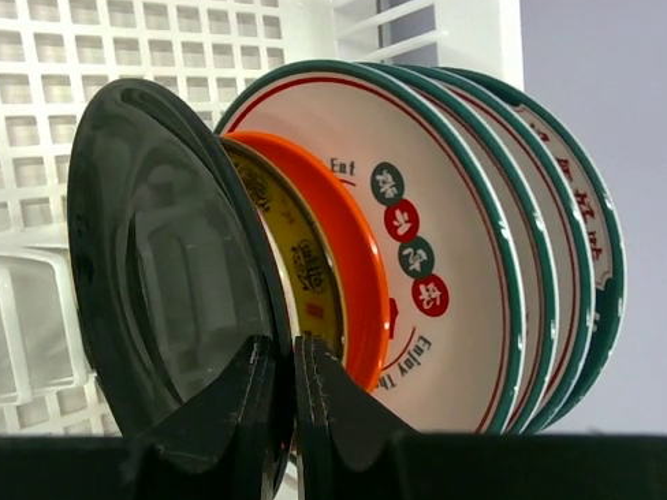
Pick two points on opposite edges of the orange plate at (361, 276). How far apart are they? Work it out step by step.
Actual size ≈ 10.1 cm
Opposite edges: (274, 135), (386, 351)
Apparent size = √((386 − 274)² + (351 − 135)²) = 243 px
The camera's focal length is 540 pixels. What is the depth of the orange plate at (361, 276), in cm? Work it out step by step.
Depth = focal length × actual size / apparent size = 540 × 10.1 / 243 = 22.4 cm
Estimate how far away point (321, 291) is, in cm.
21.3
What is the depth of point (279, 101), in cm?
24.3
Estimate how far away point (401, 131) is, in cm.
20.3
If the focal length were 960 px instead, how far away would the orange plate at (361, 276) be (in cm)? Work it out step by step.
Depth = focal length × actual size / apparent size = 960 × 10.1 / 243 = 39.9 cm
